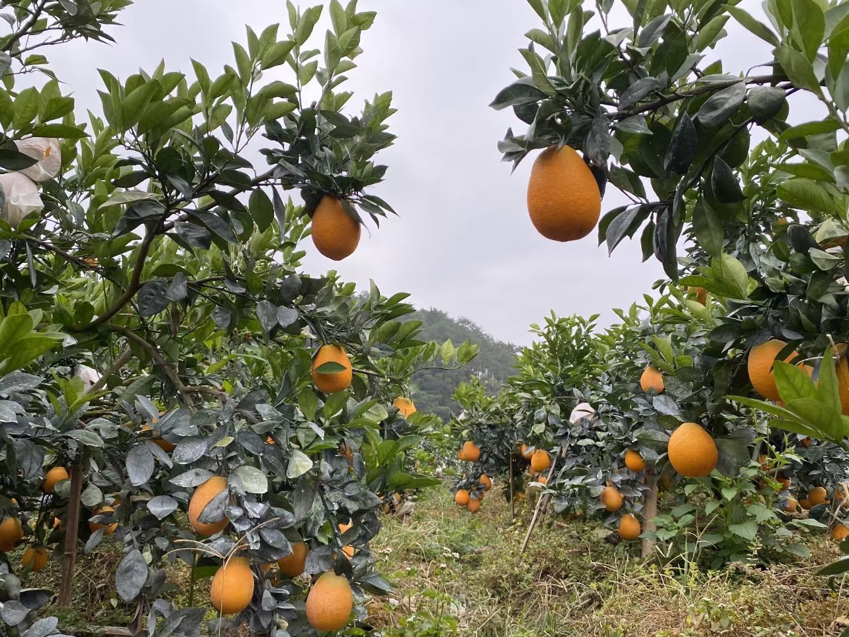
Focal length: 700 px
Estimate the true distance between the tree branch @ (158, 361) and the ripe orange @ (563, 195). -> approx 65.9 cm
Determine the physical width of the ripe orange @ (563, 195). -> About 7.2 cm, judging by the image.
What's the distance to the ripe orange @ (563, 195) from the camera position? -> Roughly 68.6 cm.
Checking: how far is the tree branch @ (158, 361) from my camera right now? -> Approximately 104.3 cm.
